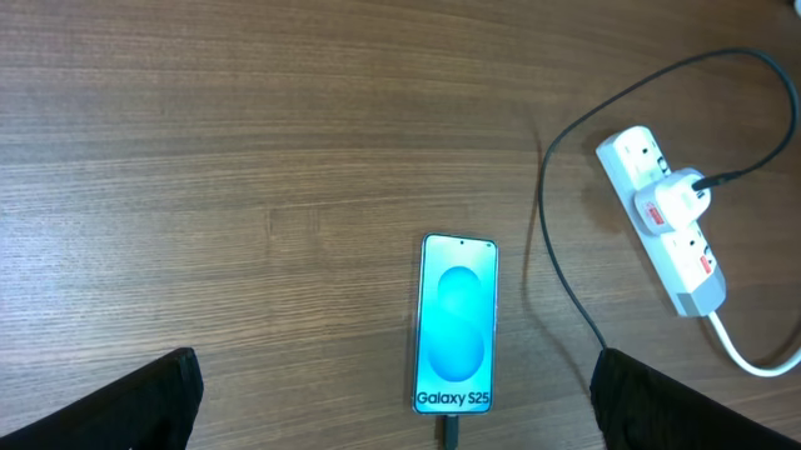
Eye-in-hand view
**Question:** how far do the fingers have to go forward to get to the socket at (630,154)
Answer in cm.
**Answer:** 32.9 centimeters.

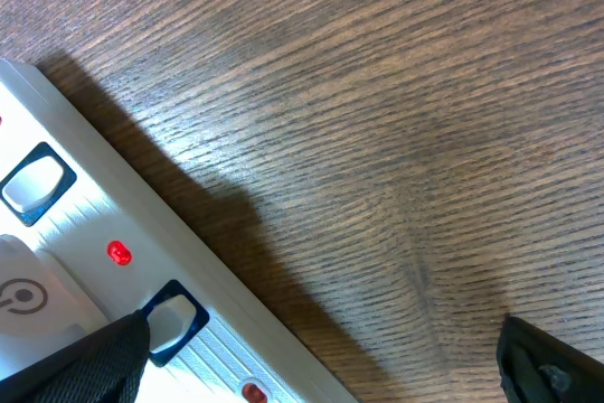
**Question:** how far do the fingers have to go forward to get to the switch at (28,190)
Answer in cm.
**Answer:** 2.7 centimeters.

